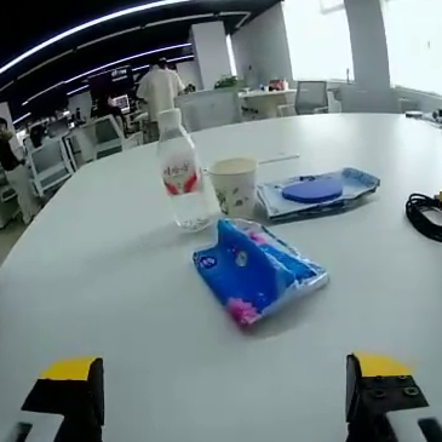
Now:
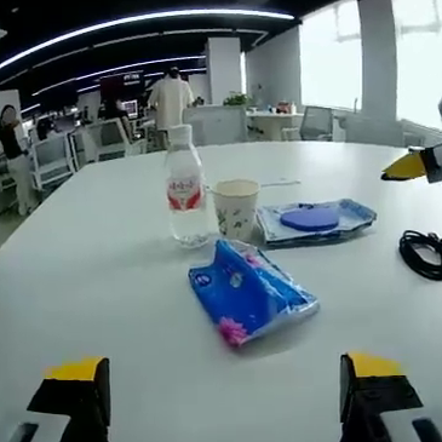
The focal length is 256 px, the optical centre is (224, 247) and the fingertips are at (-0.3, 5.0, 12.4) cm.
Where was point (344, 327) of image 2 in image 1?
[356, 297]
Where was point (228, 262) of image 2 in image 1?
[232, 241]
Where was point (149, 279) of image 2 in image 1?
[154, 267]
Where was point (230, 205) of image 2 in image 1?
[229, 184]
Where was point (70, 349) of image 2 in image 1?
[79, 349]
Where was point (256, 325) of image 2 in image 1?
[265, 303]
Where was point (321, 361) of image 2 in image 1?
[332, 334]
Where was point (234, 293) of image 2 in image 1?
[240, 272]
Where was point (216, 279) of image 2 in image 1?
[221, 260]
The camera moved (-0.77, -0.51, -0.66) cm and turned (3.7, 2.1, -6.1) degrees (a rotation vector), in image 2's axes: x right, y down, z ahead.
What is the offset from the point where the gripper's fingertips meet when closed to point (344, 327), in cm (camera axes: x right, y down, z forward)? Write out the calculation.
Same point in image 1: (356, 297)
Lens distortion: too large to triangulate
Depth by eye ~ 23.7 cm
Right of the camera ~ 12.5 cm
Down from the camera ~ 8.4 cm
From the fingertips = (right, down, depth) - fingertips = (12.5, 8.4, 23.7) - (-0.3, 5.0, 12.4) = (12.8, 3.4, 11.3) cm
Would the fingertips close on that exact spot? no
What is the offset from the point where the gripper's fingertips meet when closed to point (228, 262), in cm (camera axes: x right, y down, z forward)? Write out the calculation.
Same point in image 1: (232, 241)
Lens distortion: small
Corrected for the turn = (232, 241) rotated by (-3.7, -2.1, 6.1) degrees = (222, 258)
Disparity in x = 222 - 228 = -6 px, too small to triangulate
Depth by eye ~ 30.0 cm
Right of the camera = (x - centre x) * depth / focal length = (228 - 224) * 30.0 / 256 = 0.5 cm
Down from the camera = (y - centre y) * depth / focal length = (262 - 247) * 30.0 / 256 = 1.8 cm
From the fingertips = (right, down, depth) - fingertips = (0.5, 1.8, 30.0) - (-0.3, 5.0, 12.4) = (0.8, -3.2, 17.6) cm
Would the fingertips close on that exact spot? no
